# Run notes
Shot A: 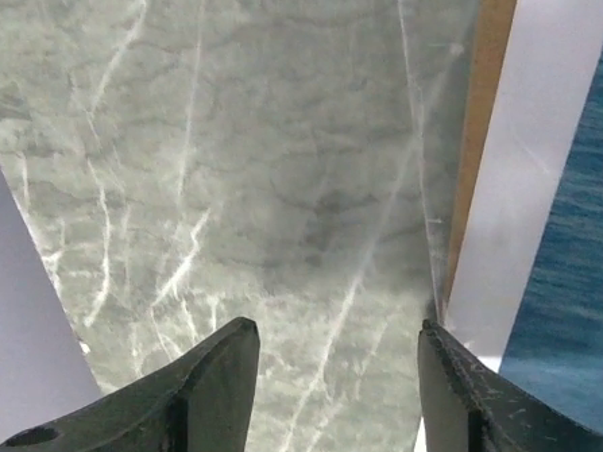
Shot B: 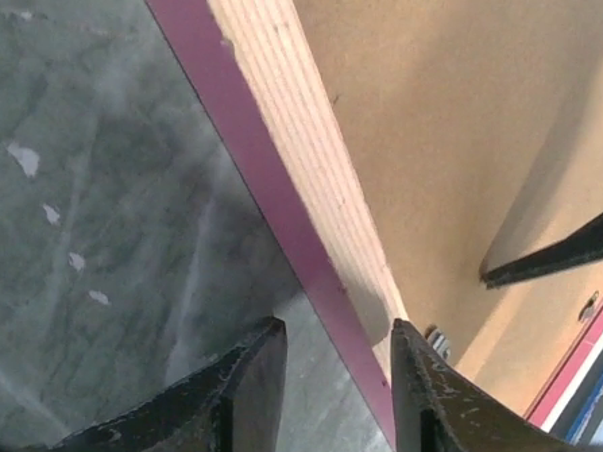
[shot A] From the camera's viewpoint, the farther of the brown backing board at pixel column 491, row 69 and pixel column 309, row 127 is pixel column 309, row 127.
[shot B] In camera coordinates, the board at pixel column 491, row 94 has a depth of 170 mm.
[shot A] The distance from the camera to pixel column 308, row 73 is 126 mm.
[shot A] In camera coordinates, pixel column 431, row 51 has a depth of 116 mm.
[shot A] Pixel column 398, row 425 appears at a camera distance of 174 mm.
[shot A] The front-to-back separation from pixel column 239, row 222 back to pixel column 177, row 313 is 25 mm.
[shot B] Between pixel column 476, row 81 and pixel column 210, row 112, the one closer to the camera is pixel column 210, row 112.
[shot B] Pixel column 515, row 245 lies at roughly 214 mm from the camera.
